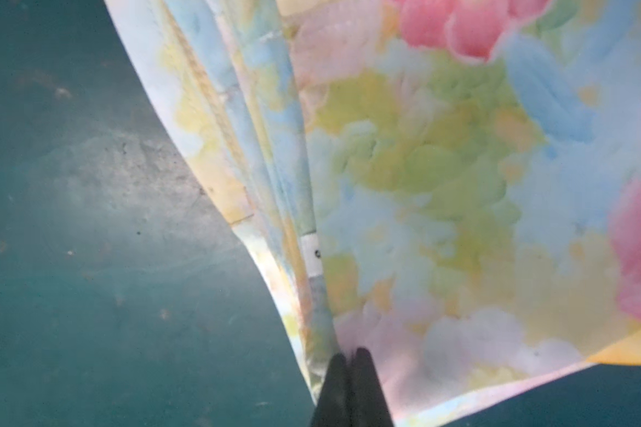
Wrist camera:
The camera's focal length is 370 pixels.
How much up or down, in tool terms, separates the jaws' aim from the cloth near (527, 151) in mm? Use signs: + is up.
+46
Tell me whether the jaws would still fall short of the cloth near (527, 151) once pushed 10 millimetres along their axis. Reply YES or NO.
YES.
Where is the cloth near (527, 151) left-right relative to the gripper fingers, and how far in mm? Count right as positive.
+49
